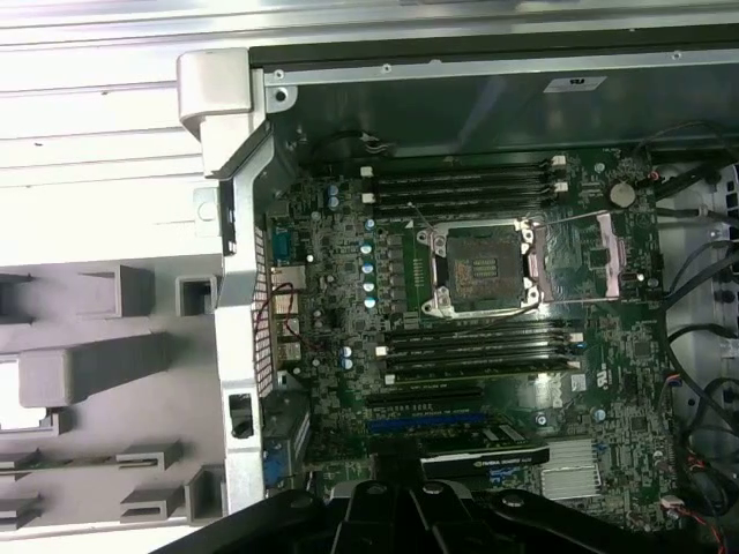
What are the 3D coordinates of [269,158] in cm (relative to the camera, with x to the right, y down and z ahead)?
(-4.9, -6.1, 22.4)

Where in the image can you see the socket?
[483, 269]

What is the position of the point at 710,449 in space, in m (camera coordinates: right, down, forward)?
(0.275, 0.134, 0.364)

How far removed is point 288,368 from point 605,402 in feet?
0.820

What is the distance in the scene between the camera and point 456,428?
12.97 inches

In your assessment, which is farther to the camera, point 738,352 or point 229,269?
point 738,352

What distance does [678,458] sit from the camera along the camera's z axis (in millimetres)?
356

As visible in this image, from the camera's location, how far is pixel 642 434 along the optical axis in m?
0.357

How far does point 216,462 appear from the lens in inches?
14.28

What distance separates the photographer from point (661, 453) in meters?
0.357

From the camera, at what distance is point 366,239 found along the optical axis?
35.8cm

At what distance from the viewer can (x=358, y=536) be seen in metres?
0.090

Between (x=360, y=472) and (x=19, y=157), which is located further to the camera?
(x=19, y=157)

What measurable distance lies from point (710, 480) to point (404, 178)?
336 millimetres

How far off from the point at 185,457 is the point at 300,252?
0.188m

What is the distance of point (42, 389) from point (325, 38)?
0.329m

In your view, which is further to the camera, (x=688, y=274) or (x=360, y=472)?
(x=688, y=274)

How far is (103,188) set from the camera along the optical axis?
374 millimetres
